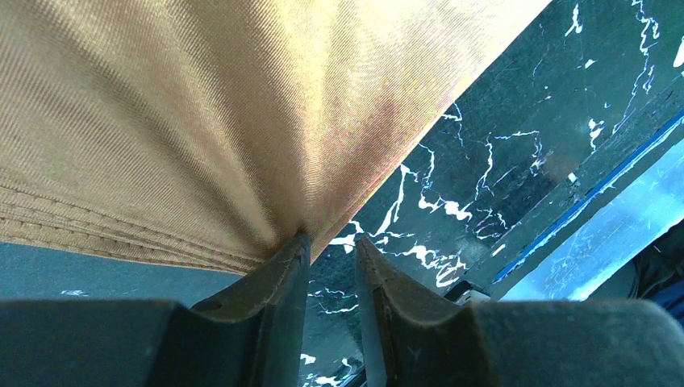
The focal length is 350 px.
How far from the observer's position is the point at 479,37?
122 millimetres

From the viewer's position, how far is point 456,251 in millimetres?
238

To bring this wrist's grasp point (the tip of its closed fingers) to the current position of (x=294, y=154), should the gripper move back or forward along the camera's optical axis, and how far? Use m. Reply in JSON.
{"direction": "back", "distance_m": 0.037}

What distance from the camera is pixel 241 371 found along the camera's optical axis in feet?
0.182

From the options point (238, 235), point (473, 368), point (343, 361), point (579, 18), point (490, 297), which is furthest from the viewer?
point (490, 297)

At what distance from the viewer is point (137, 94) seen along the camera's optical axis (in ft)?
0.261

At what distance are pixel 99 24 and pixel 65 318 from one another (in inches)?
2.49

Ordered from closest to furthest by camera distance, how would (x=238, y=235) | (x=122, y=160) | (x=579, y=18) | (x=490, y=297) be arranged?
(x=122, y=160)
(x=238, y=235)
(x=579, y=18)
(x=490, y=297)

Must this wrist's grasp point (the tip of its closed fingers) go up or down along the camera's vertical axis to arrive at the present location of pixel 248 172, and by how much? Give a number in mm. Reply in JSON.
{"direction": "up", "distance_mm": 25}

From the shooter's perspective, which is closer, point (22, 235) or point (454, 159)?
point (22, 235)

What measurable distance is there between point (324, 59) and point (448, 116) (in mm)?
70

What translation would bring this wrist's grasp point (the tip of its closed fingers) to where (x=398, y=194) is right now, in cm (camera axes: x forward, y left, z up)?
(1.5, -3.2, 1.9)

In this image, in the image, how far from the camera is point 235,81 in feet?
0.292

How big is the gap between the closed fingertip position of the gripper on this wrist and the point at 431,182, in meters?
0.059

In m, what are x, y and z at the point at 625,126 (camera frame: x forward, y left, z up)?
(0.242, -0.204, 0.050)

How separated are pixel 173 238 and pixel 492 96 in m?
0.139

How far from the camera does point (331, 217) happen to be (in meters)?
0.143

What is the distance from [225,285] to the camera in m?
0.146

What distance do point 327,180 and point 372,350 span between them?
0.063 metres

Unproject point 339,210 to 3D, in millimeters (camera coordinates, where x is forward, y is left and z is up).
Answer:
(142, -1, -6)

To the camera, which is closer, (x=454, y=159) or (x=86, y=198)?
(x=86, y=198)

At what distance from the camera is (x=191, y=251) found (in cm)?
11.6

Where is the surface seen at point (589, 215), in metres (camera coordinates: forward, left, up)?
(0.331, -0.244, -0.018)

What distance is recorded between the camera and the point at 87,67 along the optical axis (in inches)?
2.84

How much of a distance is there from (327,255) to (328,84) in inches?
3.52

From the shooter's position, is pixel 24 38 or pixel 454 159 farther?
pixel 454 159
